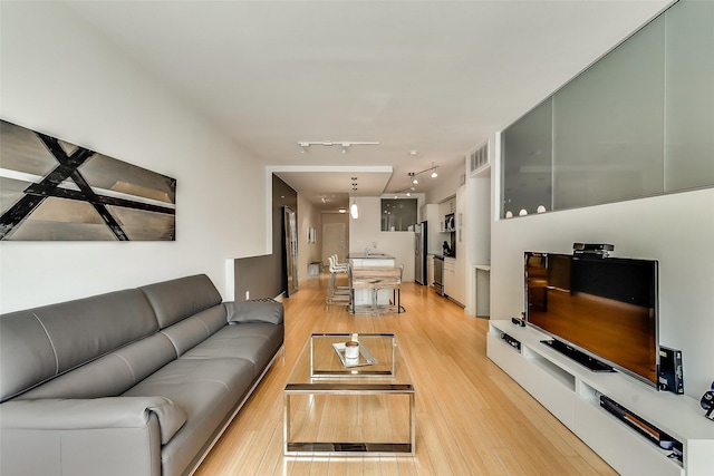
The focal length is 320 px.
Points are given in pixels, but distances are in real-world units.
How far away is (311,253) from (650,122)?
10.5 metres

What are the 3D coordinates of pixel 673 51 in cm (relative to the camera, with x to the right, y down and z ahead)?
(199, -117, 199)

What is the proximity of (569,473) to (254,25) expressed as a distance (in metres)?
3.39

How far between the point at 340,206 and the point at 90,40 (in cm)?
1078

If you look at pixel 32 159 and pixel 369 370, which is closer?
pixel 32 159

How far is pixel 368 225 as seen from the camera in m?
9.84

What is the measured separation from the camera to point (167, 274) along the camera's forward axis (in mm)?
2998

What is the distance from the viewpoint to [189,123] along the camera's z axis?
343 centimetres

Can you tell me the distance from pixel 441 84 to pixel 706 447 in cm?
293

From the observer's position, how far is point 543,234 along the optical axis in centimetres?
324

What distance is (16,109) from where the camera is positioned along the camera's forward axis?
5.52 ft

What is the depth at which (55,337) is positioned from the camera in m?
1.58

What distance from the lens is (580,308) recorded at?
235 cm

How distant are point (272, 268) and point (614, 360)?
556cm

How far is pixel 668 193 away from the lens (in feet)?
6.43

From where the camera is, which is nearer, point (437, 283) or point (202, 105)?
point (202, 105)

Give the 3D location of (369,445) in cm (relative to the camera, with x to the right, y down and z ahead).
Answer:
(8, 132, 201)

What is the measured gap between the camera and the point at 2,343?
4.46 feet

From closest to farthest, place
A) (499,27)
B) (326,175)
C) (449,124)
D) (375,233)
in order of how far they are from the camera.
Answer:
(499,27), (449,124), (326,175), (375,233)

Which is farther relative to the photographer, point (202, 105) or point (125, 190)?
point (202, 105)

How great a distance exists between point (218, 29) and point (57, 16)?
910 mm

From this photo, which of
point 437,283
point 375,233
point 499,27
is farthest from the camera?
point 375,233

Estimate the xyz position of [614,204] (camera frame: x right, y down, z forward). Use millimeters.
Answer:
(1914, -249, 2355)
